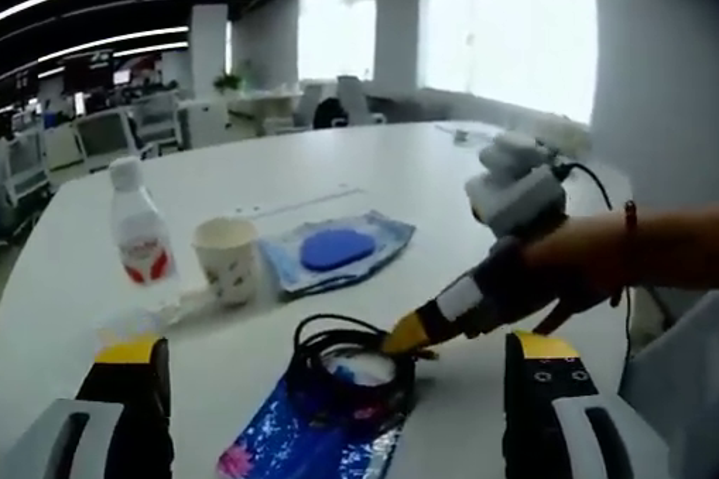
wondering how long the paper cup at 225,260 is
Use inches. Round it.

My estimate is 4in.

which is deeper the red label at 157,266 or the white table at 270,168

The white table is further away.

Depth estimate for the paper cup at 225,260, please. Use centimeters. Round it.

It's roughly 28cm from the lens.

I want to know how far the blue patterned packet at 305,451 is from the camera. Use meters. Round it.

The depth is 0.16m.

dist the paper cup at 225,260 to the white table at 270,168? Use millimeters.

My estimate is 495mm.

